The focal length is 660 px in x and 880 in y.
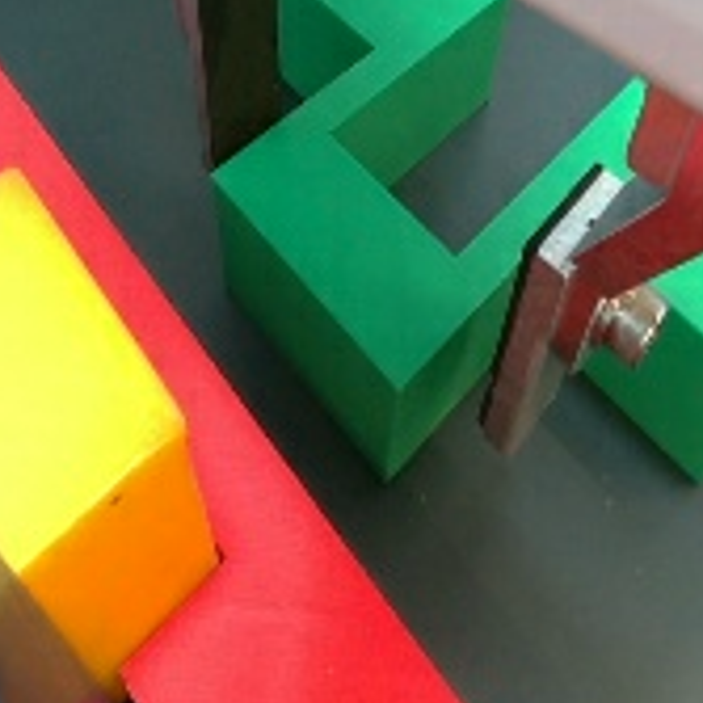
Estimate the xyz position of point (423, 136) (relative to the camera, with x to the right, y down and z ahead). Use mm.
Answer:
(21, -47, 197)

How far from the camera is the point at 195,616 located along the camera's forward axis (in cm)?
8.3

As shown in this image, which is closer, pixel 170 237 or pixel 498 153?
pixel 170 237

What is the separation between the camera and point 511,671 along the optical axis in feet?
0.443

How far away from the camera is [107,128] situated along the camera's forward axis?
0.203 meters

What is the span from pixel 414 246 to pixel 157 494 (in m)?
0.091

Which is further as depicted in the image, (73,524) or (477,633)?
(477,633)

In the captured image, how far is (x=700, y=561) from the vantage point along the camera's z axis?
0.149m

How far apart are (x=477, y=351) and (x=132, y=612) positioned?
0.325 ft

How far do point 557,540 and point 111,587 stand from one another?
10.9 centimetres

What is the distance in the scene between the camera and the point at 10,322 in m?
0.068

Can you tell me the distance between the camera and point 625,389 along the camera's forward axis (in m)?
0.162

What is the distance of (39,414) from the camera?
0.064 metres

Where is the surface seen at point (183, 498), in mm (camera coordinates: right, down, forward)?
(-19, 12, 72)

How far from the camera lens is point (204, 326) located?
0.171m

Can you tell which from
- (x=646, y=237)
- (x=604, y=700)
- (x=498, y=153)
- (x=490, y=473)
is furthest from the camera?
(x=498, y=153)

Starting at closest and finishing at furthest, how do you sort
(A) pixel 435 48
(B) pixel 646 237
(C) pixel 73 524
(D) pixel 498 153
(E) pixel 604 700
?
1. (C) pixel 73 524
2. (B) pixel 646 237
3. (E) pixel 604 700
4. (A) pixel 435 48
5. (D) pixel 498 153

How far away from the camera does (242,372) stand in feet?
0.541

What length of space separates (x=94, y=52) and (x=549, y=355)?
171mm

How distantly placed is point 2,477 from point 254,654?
35mm

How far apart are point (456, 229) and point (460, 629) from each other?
3.45 inches

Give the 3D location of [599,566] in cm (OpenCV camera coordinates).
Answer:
(5.5, 3.6, 14.7)

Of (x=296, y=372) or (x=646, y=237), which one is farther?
(x=296, y=372)
